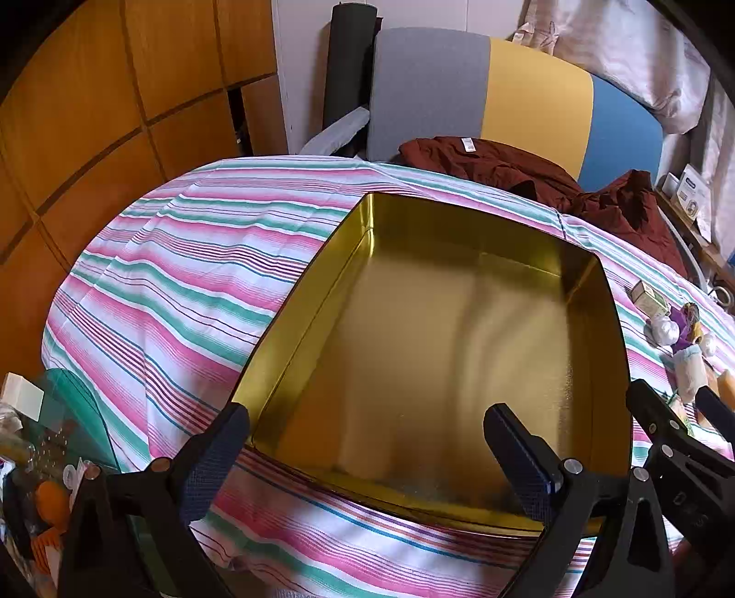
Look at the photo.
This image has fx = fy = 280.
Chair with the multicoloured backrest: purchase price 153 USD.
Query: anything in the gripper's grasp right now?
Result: Nothing, as far as I can see.
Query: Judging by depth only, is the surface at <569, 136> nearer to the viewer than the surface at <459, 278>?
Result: no
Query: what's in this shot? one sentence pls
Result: Black gripper fingers over a table with a striped cloth and an empty shiny gold tray, with small items off to the right and a grey, yellow and blue chair back behind.
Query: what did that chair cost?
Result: 153 USD
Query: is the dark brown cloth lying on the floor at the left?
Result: No, it's at the back right, by the chair.
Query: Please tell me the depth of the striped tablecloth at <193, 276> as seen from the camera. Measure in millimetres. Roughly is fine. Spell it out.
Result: two hundred ninety-one millimetres
